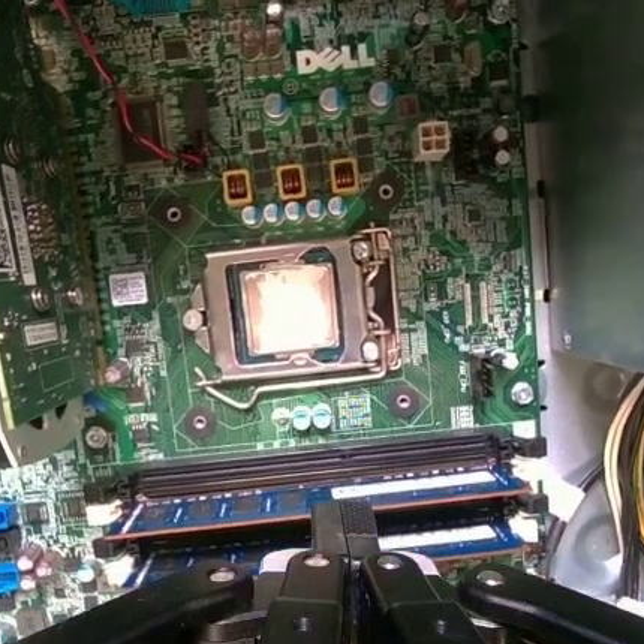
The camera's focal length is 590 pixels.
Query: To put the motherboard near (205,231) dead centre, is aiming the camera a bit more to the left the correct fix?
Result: yes
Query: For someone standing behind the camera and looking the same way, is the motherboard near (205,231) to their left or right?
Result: left
